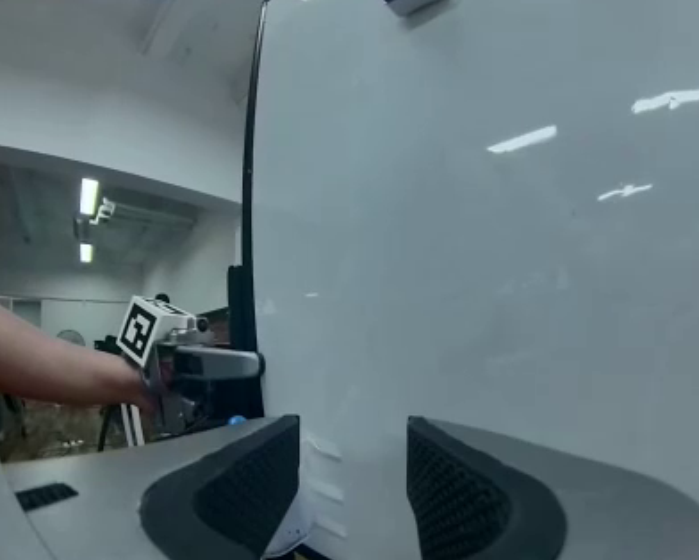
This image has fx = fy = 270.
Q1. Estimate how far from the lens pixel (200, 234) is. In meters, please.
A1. 3.41 m

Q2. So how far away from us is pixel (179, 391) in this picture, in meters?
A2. 0.26 m

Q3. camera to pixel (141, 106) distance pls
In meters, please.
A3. 1.46 m

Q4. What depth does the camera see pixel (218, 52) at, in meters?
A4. 1.77 m

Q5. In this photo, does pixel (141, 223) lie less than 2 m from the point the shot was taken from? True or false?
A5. False

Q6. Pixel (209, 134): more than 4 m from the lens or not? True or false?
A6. False

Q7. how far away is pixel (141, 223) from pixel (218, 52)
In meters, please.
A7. 3.20 m

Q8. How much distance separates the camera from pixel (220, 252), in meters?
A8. 3.01 m

